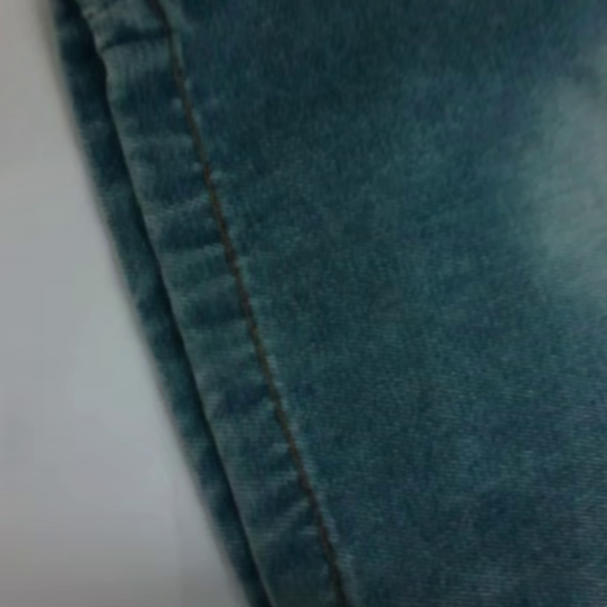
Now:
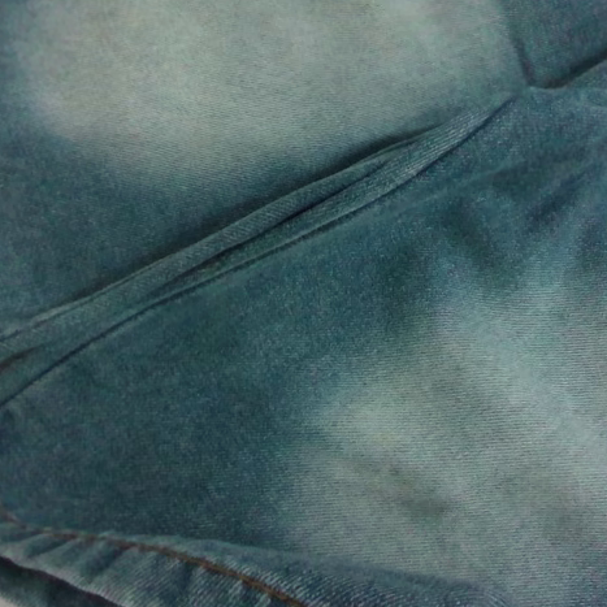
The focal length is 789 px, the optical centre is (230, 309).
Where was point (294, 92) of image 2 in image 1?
out of view
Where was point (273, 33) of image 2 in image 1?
out of view
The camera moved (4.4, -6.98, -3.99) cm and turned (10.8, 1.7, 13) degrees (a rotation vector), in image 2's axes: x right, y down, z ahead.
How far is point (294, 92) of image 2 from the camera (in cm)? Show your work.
Match in image 1: out of view, so can't triangulate
Depth by eye ≈ 28.5 cm
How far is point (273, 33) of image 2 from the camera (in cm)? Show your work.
Match in image 1: out of view, so can't triangulate
Depth by eye ≈ 28.9 cm
